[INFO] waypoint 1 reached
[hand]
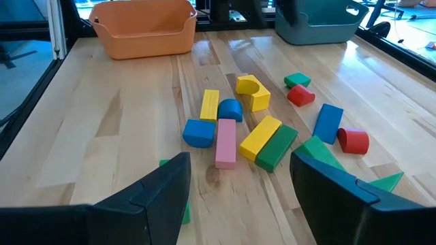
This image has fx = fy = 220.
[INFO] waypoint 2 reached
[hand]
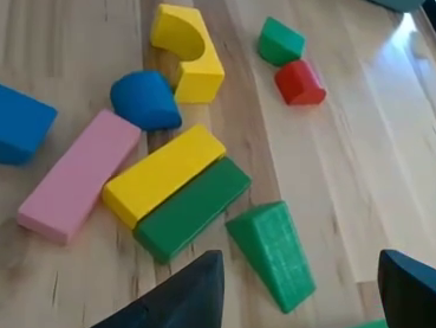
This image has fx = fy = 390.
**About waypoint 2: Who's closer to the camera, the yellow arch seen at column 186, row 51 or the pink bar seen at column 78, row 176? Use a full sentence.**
Between the yellow arch seen at column 186, row 51 and the pink bar seen at column 78, row 176, the lens is nearest to the pink bar.

